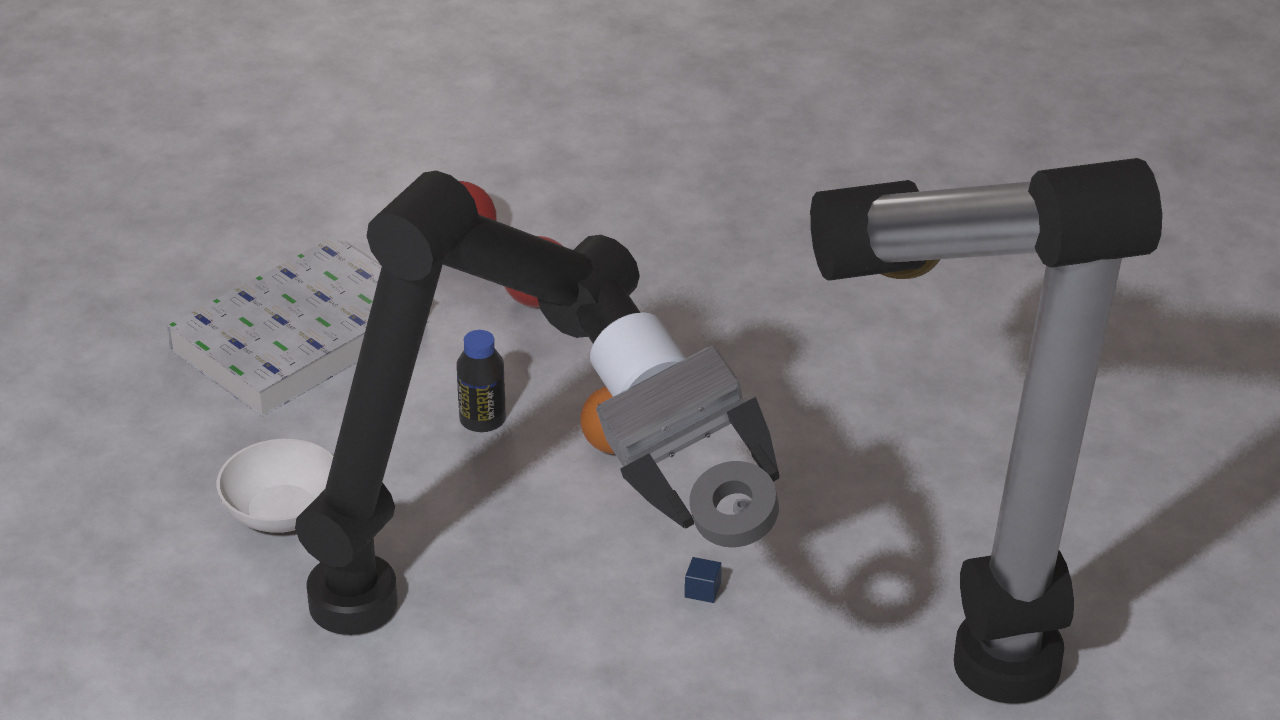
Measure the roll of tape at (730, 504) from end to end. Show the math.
Physical span: about 6.8 cm
Edge pixels: (692, 514), (776, 493)
Apparent span = sqrt((776 - 692)^2 + (514 - 493)^2) = 87 px
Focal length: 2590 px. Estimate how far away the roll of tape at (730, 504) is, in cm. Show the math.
Depth = focal length * physical span / apparent span = 2590 * 6.8 / 87 = 202.4 cm
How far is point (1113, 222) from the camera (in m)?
1.922
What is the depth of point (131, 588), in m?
2.411
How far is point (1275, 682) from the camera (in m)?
2.319
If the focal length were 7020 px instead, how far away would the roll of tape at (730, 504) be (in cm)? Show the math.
Depth = focal length * physical span / apparent span = 7020 * 6.8 / 87 = 548.7 cm
